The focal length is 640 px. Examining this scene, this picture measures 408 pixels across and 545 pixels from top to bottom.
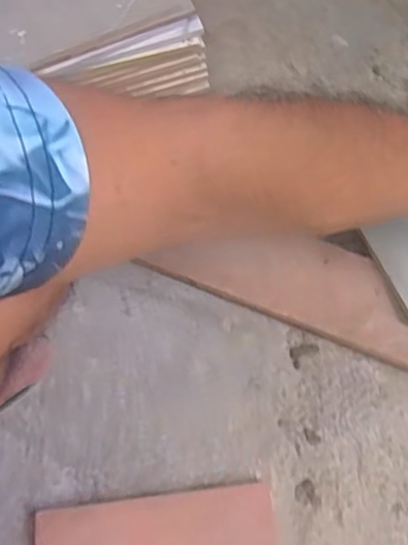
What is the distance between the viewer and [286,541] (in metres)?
0.596

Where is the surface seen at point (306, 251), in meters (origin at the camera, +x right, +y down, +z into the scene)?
(0.103, -0.022, 0.644)

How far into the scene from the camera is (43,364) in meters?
0.606

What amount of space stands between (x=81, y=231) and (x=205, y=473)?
0.424 meters

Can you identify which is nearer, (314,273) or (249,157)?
(249,157)

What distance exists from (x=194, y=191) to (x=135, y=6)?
1.446 ft

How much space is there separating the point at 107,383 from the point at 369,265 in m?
0.278

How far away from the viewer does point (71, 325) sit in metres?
0.647

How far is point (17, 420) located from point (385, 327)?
0.357 metres

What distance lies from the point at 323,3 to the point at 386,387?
497 millimetres

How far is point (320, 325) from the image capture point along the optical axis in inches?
24.84

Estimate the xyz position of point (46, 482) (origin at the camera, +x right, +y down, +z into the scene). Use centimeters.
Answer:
(-14.0, 18.6, 61.8)

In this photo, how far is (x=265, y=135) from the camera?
27.5 cm

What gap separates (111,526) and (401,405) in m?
0.284

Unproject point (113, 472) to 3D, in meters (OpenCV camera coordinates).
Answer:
(-0.081, 0.177, 0.614)

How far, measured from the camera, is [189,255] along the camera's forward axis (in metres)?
0.649

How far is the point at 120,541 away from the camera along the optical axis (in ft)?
1.908

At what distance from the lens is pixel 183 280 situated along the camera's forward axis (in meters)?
0.654

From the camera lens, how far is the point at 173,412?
2.053 feet

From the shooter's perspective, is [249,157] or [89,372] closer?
[249,157]
